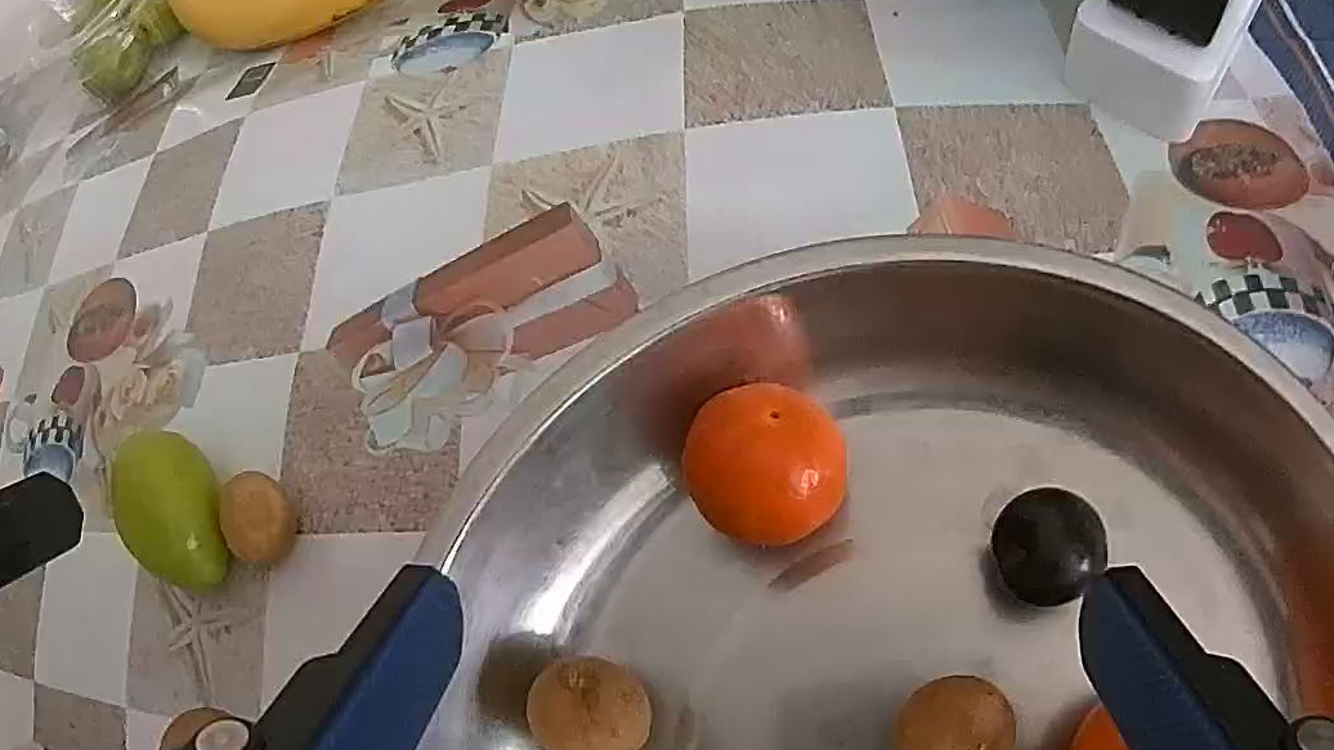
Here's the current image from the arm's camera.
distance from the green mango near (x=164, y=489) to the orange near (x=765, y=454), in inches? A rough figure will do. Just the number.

7

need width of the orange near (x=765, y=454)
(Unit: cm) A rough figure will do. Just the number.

4

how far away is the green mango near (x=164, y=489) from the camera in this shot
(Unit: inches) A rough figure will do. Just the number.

7

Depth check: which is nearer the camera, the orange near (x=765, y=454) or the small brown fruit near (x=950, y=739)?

small brown fruit

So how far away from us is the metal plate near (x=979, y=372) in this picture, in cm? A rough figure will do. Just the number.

19

